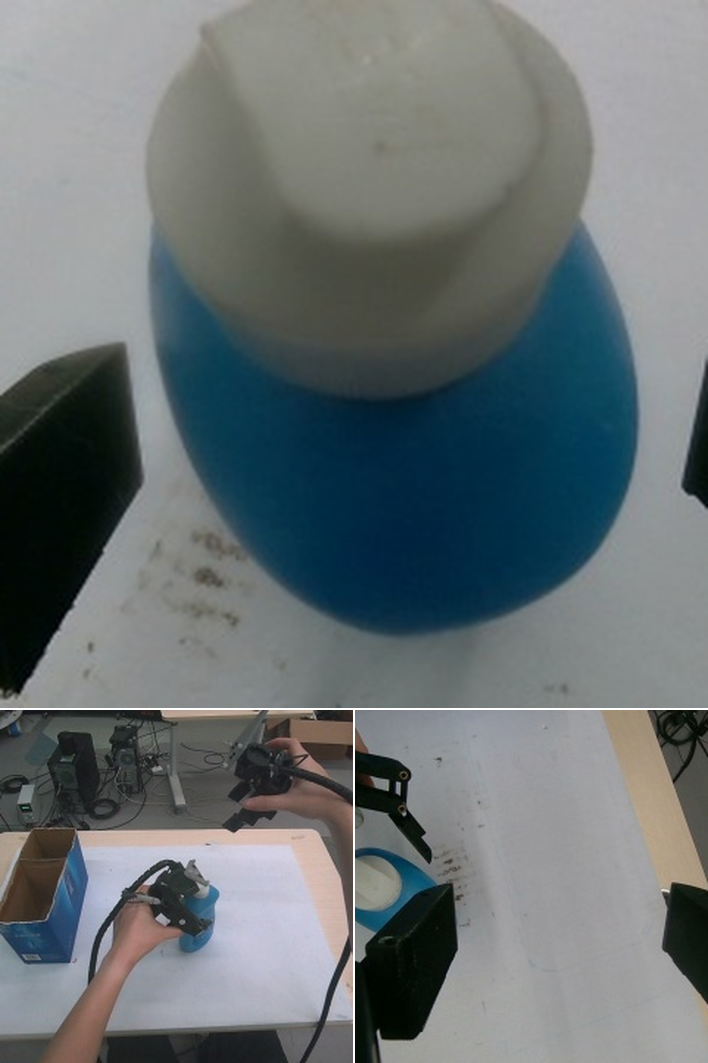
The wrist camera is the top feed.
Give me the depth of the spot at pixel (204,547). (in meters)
In this image, the depth of the spot at pixel (204,547) is roughly 0.221m.
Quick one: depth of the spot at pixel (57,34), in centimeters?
From the lens, the spot at pixel (57,34) is about 31.6cm away.
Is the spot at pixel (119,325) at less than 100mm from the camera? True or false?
False.
